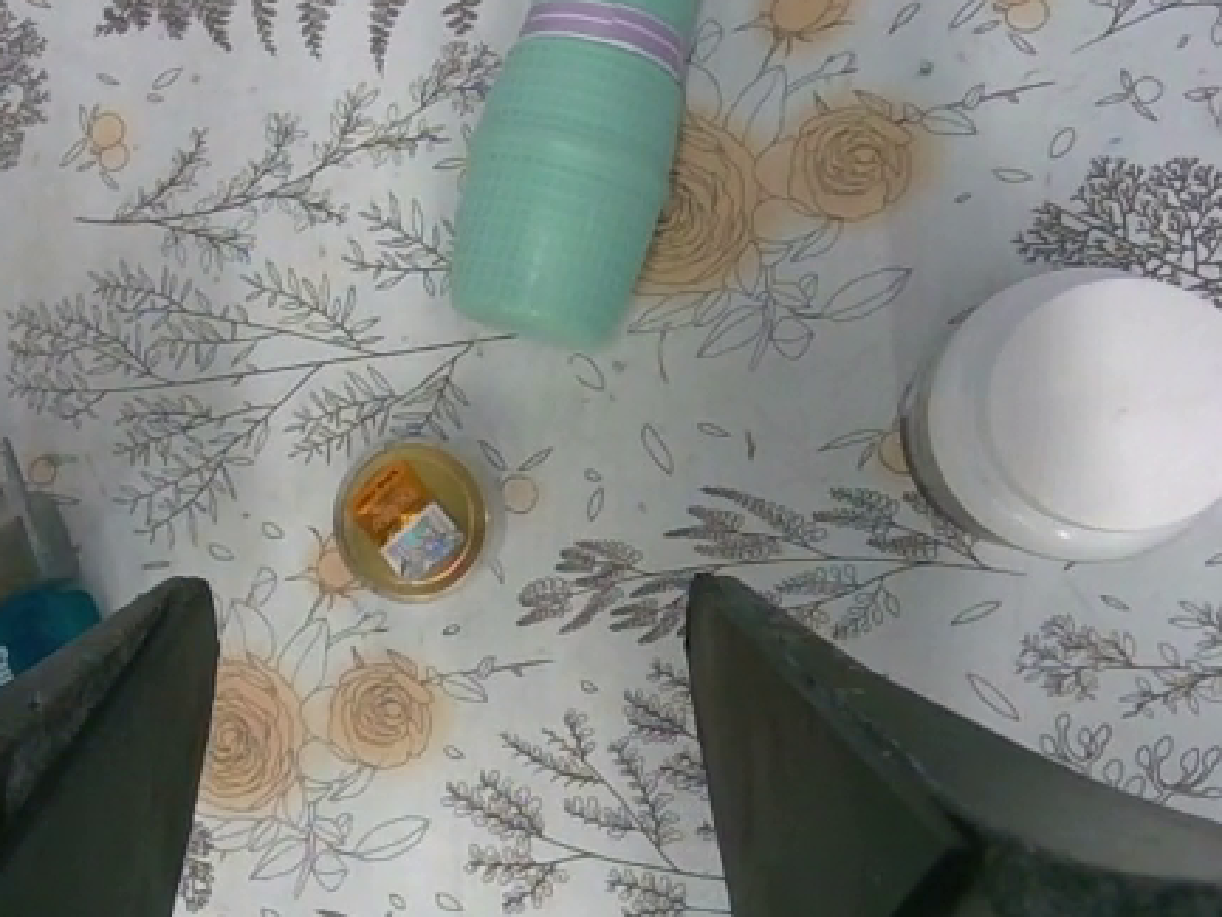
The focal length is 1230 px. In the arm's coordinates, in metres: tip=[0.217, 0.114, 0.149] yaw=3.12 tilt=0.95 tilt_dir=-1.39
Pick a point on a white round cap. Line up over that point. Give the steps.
White round cap: at (1127, 385)
Where the gripper would land: (626, 560)
Offset right in the picture ≈ 0.089 m
Offset up in the picture ≈ 0.029 m
Picture right, in the arm's axes = (cos(yaw), sin(yaw)) = (cos(3.12), sin(3.12)) = (-1.000, 0.022)
Picture up, in the arm's axes = (-sin(yaw), cos(yaw)) = (-0.022, -1.000)
Move = offset right × picture right + offset up × picture up = 0.089 × (-1.000, 0.022) + 0.029 × (-0.022, -1.000) = (-0.090, -0.027) m
Goal = tip + move = (0.217, 0.114) + (-0.090, -0.027) = (0.127, 0.087) m
Distance to move = √((-0.090)² + (-0.027)²) = 0.094 m
Lined up before the move (within 0.02 m)? 0.094 ≥ 0.02, so no
